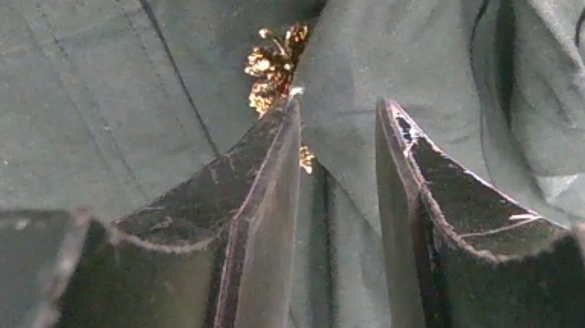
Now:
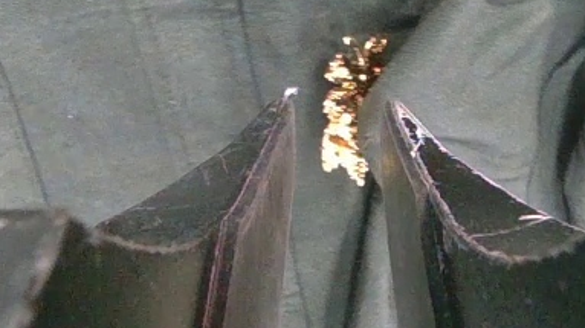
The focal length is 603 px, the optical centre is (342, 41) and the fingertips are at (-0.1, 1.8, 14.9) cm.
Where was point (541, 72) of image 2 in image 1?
[463, 28]
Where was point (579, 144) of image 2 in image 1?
[514, 89]
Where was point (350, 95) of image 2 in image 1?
[276, 85]
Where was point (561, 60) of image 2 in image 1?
[479, 12]
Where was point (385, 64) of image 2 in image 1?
[304, 49]
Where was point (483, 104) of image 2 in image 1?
[411, 69]
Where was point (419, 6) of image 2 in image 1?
out of view
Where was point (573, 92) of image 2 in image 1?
[499, 41]
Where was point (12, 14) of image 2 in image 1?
out of view
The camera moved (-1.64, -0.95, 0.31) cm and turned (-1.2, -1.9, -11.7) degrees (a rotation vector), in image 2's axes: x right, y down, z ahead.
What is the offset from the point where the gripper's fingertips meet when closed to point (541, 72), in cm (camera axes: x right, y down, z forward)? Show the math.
In image 1: (463, 28)
Lens distortion: small
Corrected for the turn = (463, 28) rotated by (1.2, 1.9, 11.7) degrees = (485, 42)
Parallax in x = 485 − 541 = -56 px
Pixels from centre = 485 − 342 = 143 px
Depth = (focal length × move right − pixels from centre × move ahead) ÷ parallax = (603 × (-1.64) − 143 × 0.31) ÷ (-56) = (-988.92 − 44.33) ÷ (-56) = -1033.25 ÷ (-56) = 18.5 cm
Right of the camera = (x − centre x) × depth ÷ focal length = (541 − 342) × 18.5 ÷ 603 = 6.1 cm
Down from the camera = (y − centre y) × depth ÷ focal length = (72 − 41) × 18.5 ÷ 603 = 1.0 cm
Offset = (right, down, depth) − fingertips = (6.1, 1.0, 18.5) − (-0.1, 1.8, 14.9) = (6.2, -0.8, 3.6) cm
Would closing now pinch that exact spot? no
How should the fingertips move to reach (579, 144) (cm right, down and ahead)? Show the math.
In image 1: (514, 89)
Lens distortion: small
Corrected for the turn = (514, 89) rotated by (1.2, 1.9, 11.7) degrees = (523, 113)
Parallax in x = 523 − 579 = -56 px
Pixels from centre = 523 − 342 = 181 px
Depth = (focal length × move right − pixels from centre × move ahead) ÷ parallax = (603 × (-1.64) − 181 × 0.31) ÷ (-56) = (-988.92 − 56.11) ÷ (-56) = -1045.03 ÷ (-56) = 18.7 cm
Right of the camera = (x − centre x) × depth ÷ focal length = (579 − 342) × 18.7 ÷ 603 = 7.3 cm
Down from the camera = (y − centre y) × depth ÷ focal length = (144 − 41) × 18.7 ÷ 603 = 3.2 cm
Offset = (right, down, depth) − fingertips = (7.3, 3.2, 18.7) − (-0.1, 1.8, 14.9) = (7.4, 1.4, 3.8) cm
Would closing now pinch that exact spot? no
